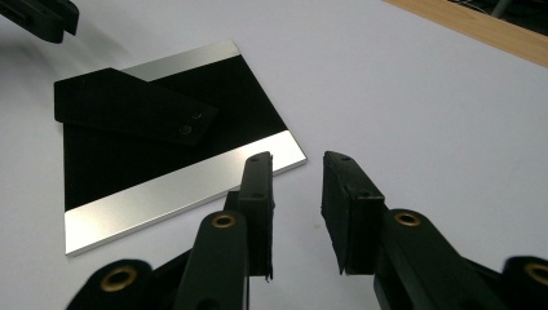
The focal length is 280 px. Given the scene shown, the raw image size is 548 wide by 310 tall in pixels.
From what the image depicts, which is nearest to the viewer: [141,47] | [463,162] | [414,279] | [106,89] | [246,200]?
[414,279]

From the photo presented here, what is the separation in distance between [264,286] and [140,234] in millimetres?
81

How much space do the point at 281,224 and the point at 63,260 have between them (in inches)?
5.05

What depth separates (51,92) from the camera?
0.799 ft

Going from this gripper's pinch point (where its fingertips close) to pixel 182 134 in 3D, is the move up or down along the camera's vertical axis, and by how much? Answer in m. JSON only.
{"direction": "up", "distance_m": 0.023}

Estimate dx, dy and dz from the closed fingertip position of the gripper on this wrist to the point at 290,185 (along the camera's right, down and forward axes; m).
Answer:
(0.003, 0.012, 0.077)

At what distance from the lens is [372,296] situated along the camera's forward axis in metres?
0.150

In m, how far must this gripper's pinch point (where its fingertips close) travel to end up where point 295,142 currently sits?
0.093

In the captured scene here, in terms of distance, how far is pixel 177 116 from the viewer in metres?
0.212

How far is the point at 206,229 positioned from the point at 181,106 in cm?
17.0

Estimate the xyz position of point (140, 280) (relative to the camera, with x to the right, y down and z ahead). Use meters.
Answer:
(-0.026, 0.025, 0.055)

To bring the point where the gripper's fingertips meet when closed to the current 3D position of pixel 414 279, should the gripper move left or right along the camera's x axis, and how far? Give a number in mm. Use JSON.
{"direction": "right", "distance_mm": 18}

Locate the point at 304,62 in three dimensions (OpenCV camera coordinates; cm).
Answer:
(2.9, -8.6, 25.9)

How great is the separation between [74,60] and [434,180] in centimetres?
33.0

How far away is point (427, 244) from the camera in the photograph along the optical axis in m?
0.061

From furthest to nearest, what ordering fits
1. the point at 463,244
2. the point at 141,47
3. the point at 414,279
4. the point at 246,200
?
1. the point at 141,47
2. the point at 463,244
3. the point at 246,200
4. the point at 414,279

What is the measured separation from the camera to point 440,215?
6.95 inches

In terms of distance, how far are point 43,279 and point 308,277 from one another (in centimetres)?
14.8

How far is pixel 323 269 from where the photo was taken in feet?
0.521

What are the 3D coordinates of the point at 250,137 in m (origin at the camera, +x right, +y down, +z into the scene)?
(-0.017, -0.013, 0.204)

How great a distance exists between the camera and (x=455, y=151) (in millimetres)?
203

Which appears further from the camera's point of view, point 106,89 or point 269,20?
point 269,20

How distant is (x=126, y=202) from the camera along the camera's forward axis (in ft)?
0.579

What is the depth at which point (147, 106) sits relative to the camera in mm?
219

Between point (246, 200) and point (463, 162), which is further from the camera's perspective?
point (463, 162)

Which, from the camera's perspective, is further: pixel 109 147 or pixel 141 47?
pixel 141 47

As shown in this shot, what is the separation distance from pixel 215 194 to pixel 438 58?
239 mm
